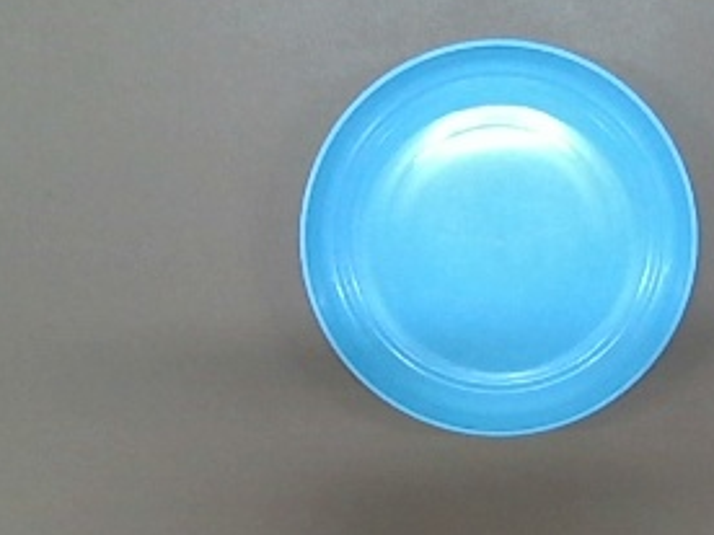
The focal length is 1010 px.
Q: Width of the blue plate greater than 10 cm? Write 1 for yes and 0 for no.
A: 1
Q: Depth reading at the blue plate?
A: 51.7 cm
